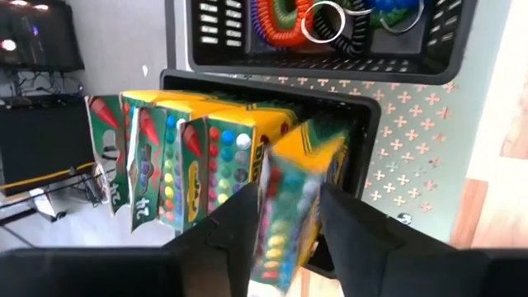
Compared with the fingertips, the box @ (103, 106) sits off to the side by 10.1 cm left.
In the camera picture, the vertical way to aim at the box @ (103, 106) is up.
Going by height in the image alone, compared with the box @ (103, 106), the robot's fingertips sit lower.
